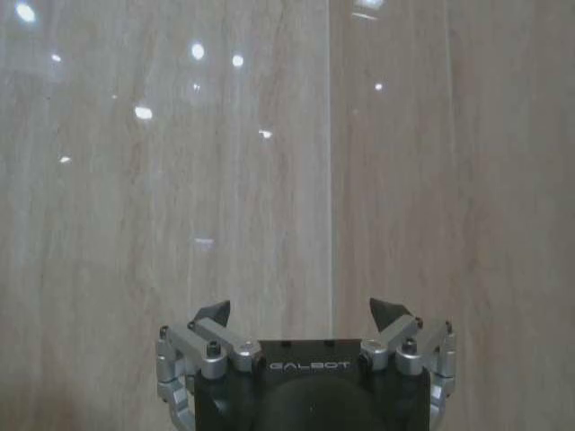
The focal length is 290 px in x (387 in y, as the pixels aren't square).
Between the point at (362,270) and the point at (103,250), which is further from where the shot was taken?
The point at (362,270).

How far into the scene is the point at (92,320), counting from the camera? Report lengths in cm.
32.1 centimeters.

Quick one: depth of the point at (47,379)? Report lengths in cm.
32.8 centimeters.

